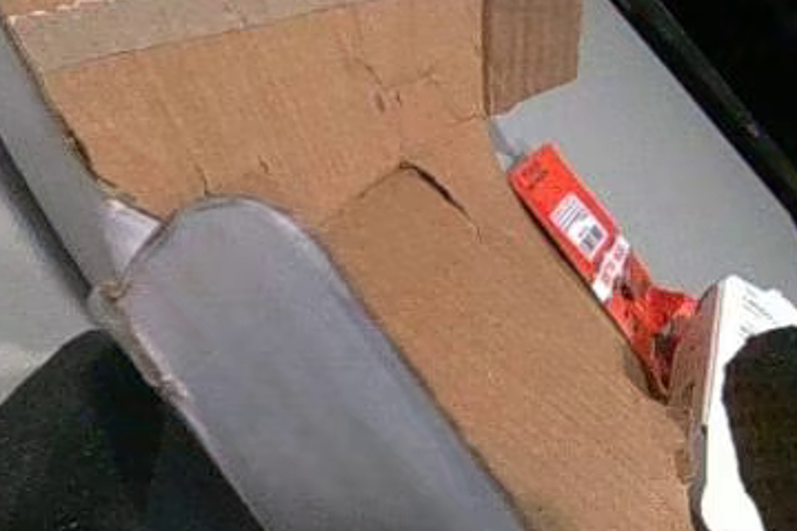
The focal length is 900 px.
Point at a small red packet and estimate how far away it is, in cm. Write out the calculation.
Position in the image: (653, 314)
Endpoints: (537, 151), (674, 343)
Size in the image = √((674 - 537)² + (343 - 151)²) = 236 px
True size ≈ 7.2 cm
Depth = focal length × true size / size in the image = 900 × 7.2 / 236 = 27.5 cm
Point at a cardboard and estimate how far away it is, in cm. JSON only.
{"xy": [323, 83], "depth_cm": 17.2}
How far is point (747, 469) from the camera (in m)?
0.10
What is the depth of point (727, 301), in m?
0.26
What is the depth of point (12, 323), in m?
0.11
